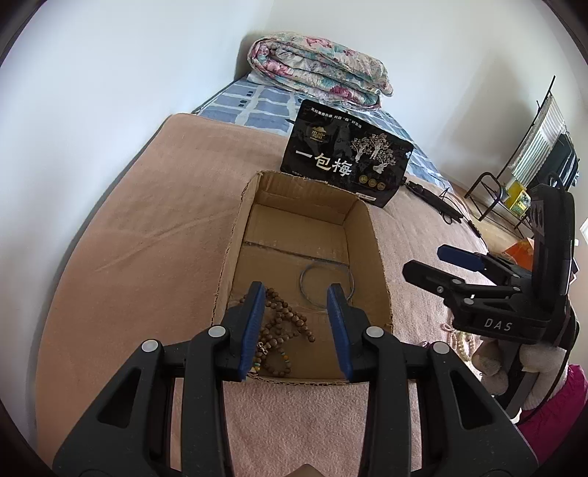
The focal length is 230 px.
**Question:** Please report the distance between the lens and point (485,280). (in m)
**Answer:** 0.416 m

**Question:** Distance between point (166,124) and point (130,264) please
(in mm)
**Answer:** 352 mm

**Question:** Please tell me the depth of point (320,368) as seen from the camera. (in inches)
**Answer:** 8.4 in

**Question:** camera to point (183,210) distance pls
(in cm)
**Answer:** 30.1 cm

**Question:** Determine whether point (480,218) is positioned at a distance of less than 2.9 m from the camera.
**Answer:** yep

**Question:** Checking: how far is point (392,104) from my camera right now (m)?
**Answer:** 1.413 m

